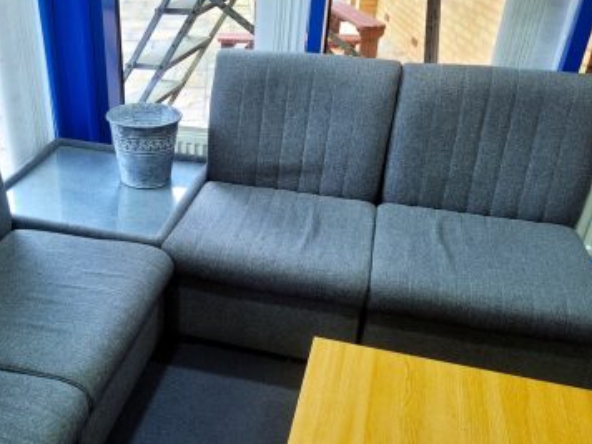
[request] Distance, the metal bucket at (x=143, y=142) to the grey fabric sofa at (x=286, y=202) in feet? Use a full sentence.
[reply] From the metal bucket at (x=143, y=142) to the grey fabric sofa at (x=286, y=202) it is 1.4 ft.
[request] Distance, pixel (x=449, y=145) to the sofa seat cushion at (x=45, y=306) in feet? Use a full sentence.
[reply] From pixel (x=449, y=145) to the sofa seat cushion at (x=45, y=306) it is 3.8 ft.
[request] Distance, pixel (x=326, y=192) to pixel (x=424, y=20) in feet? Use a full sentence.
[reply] From pixel (x=326, y=192) to pixel (x=424, y=20) it is 2.0 ft.
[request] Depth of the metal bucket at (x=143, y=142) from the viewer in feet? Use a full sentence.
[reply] In this image, the depth of the metal bucket at (x=143, y=142) is roughly 7.7 ft.
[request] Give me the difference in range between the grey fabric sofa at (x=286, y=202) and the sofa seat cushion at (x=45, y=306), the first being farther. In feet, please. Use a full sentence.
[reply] Taking the sofa seat cushion at (x=45, y=306) as the reference, the grey fabric sofa at (x=286, y=202) is farther away by 1.4 ft.
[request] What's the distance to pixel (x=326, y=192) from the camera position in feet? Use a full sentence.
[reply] From the lens, pixel (x=326, y=192) is about 7.8 ft away.
